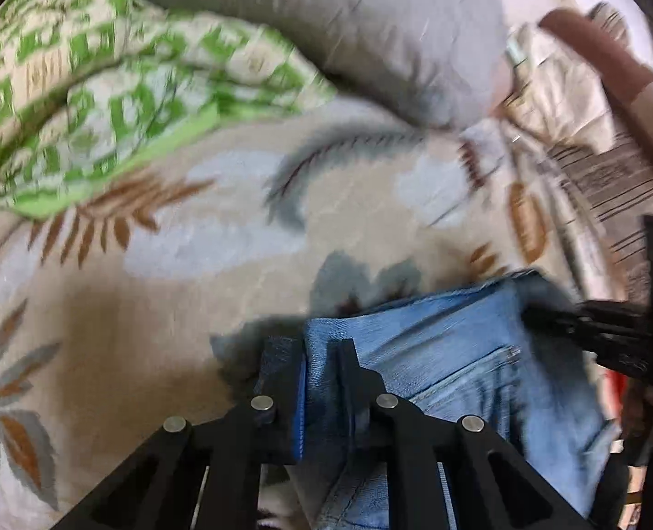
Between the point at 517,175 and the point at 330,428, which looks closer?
the point at 330,428

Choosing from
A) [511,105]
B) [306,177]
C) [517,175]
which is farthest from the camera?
[511,105]

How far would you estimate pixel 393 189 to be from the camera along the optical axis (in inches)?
9.30

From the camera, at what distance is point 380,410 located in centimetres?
7.1

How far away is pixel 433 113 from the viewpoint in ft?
0.916

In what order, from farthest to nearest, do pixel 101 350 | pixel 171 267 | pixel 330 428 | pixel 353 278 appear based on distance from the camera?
pixel 353 278 > pixel 171 267 > pixel 101 350 > pixel 330 428

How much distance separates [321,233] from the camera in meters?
0.190

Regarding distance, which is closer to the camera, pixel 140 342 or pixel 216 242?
pixel 140 342

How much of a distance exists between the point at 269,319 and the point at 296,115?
0.667 feet

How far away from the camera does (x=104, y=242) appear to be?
0.446ft

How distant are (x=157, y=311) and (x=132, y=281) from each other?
0.025 metres

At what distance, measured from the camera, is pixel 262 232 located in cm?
17.7

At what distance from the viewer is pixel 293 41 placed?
8.80 inches

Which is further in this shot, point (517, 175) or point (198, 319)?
point (517, 175)

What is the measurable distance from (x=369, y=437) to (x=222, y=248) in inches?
5.36

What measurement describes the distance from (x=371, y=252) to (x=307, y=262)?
47 millimetres

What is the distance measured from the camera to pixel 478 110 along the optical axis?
0.287 m

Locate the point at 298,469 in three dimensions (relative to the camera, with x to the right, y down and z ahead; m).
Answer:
(-0.010, 0.076, 0.084)

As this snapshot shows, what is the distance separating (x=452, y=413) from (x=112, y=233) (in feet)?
0.701

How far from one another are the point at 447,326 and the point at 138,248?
0.593 ft

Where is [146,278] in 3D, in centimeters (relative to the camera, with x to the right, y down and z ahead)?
(-10.4, 0.7, 13.8)

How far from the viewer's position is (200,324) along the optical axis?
138 mm

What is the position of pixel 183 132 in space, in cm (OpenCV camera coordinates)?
(-11.6, -11.0, 19.1)
